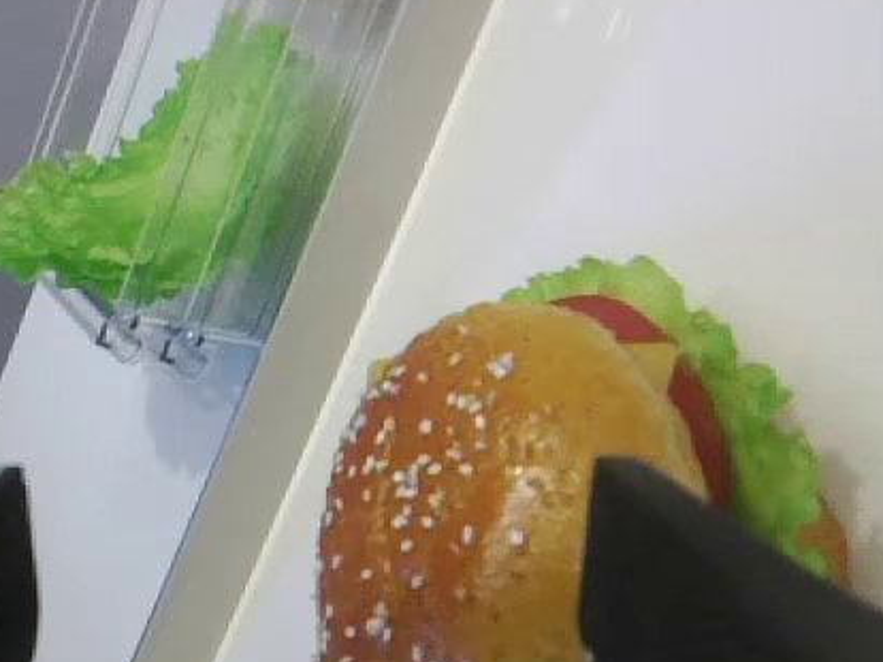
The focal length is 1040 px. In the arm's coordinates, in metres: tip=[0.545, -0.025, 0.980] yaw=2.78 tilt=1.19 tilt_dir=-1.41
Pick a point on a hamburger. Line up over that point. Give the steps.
Hamburger: at (549, 601)
Where the gripper would land: (580, 648)
Offset right in the image: about -0.003 m
Offset up in the image: about 0.007 m
Image right, in the arm's axes = (cos(yaw), sin(yaw)) = (cos(2.78), sin(2.78)) = (-0.935, 0.354)
Image up, in the arm's axes = (-sin(yaw), cos(yaw)) = (-0.354, -0.935)
Move = offset right * image right + offset up * image up = -0.003 * (-0.935, 0.354) + 0.007 * (-0.354, -0.935) = (0.000, -0.008) m
New position = tip + move = (0.545, -0.025) + (0.000, -0.008) = (0.545, -0.033) m
Distance to move = sqrt(0.000^2 + (-0.008)^2) = 0.008 m
Lined up before the move (within 0.02 m)? 0.008 < 0.02, so yes
